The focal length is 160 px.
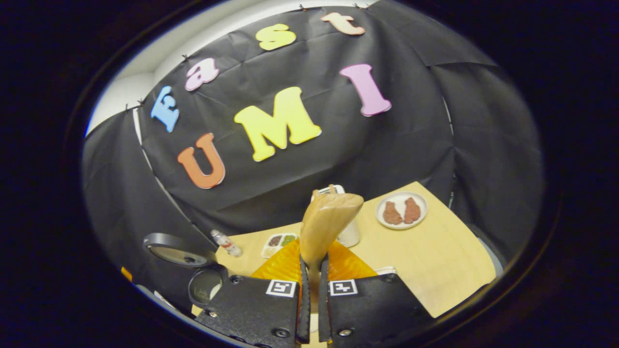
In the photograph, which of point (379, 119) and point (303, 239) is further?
point (379, 119)

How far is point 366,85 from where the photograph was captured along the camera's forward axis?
0.591 m

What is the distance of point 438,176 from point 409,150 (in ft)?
1.035

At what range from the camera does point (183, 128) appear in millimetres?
597

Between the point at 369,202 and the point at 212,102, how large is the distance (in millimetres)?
993

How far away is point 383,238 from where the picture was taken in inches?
17.87

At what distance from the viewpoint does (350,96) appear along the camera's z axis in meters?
0.622

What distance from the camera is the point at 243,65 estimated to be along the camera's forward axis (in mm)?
565

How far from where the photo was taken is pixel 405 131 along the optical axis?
65.7 centimetres

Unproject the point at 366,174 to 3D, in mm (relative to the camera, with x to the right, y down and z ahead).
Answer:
(287, -13, 764)

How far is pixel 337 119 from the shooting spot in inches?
26.46

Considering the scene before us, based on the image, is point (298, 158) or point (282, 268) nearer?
point (282, 268)

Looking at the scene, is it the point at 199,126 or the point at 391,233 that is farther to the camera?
the point at 199,126

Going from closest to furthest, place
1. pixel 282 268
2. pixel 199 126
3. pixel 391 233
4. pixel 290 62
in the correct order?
pixel 282 268 < pixel 391 233 < pixel 290 62 < pixel 199 126

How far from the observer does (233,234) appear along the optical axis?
2.910 ft

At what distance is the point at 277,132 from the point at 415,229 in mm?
744

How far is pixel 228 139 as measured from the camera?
2.314 feet

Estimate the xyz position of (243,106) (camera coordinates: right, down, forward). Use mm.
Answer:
(-342, -401, 659)

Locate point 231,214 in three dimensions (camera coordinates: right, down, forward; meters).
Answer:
(-0.480, 0.260, 0.832)

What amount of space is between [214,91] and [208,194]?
673 millimetres

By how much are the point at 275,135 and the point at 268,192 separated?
0.329 meters

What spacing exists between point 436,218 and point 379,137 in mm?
494

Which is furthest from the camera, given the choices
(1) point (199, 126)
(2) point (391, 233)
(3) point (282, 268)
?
(1) point (199, 126)
